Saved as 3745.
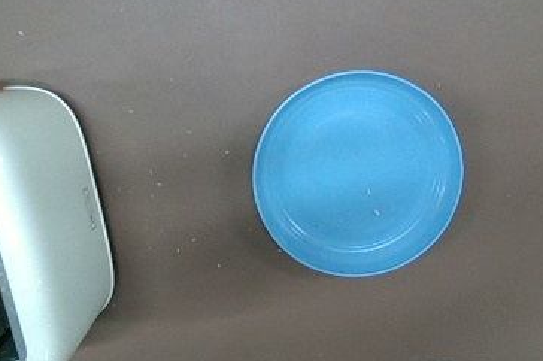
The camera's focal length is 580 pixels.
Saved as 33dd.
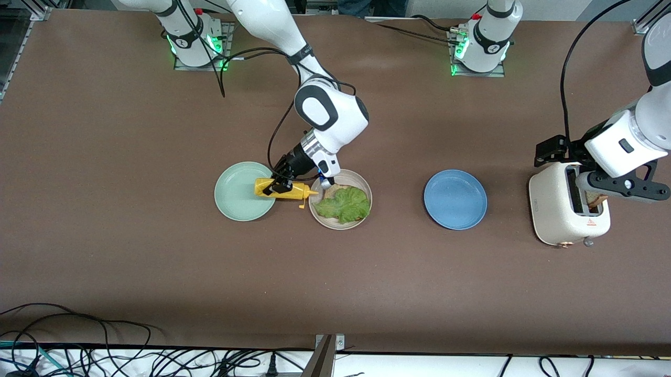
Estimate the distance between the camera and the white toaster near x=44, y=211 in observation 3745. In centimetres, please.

Approximately 42.1 cm.

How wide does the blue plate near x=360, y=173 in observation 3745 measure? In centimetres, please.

20.1 cm or so.

